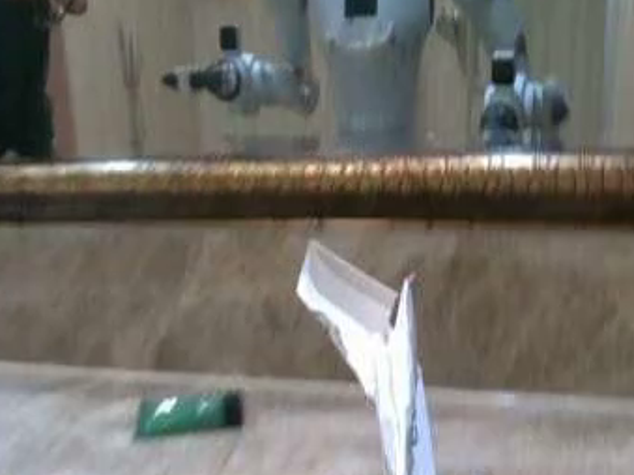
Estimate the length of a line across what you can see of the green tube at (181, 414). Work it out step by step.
Physical size ≈ 9.7 cm
Edges: (139, 420), (241, 408)
Size in pixels = √((241 − 139)² + (420 − 408)²) = 103 px
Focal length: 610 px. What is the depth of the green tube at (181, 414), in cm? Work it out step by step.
Distance from the camera = focal length × physical size / size in pixels = 610 × 9.7 / 103 = 57.4 cm
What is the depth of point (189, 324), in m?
0.654
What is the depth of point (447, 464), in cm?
50.8
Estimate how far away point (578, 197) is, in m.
0.537
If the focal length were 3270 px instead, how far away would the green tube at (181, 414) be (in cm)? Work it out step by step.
Distance from the camera = focal length × physical size / size in pixels = 3270 × 9.7 / 103 = 308.0 cm
